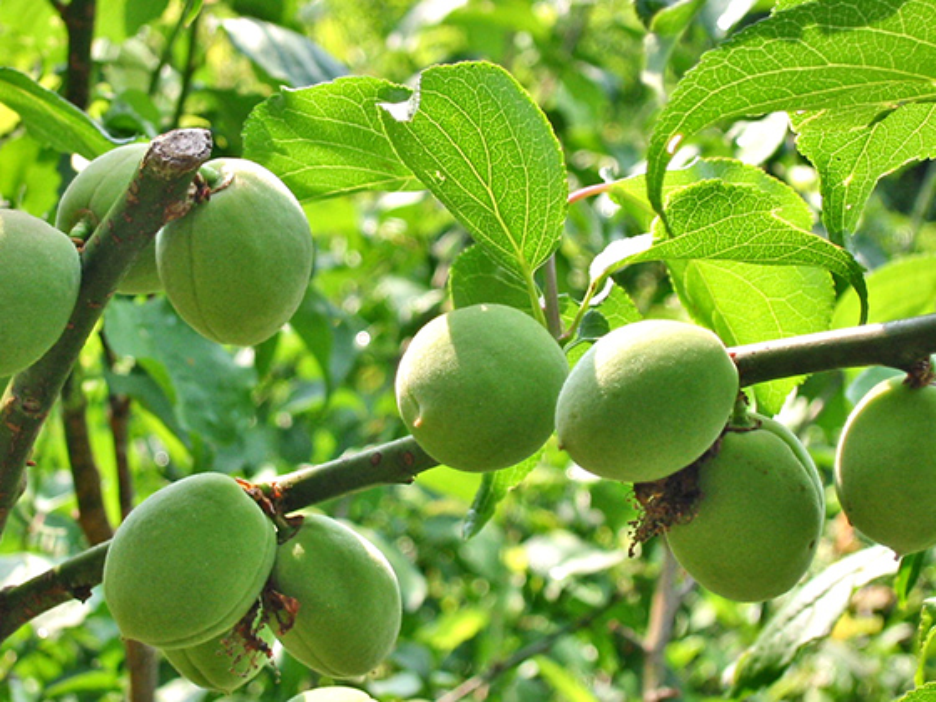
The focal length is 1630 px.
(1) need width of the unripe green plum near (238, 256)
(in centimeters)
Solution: 3.2
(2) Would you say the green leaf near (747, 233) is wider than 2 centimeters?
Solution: yes
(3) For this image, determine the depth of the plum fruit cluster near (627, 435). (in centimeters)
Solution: 29.9
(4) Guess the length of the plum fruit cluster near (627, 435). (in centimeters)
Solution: 8.6
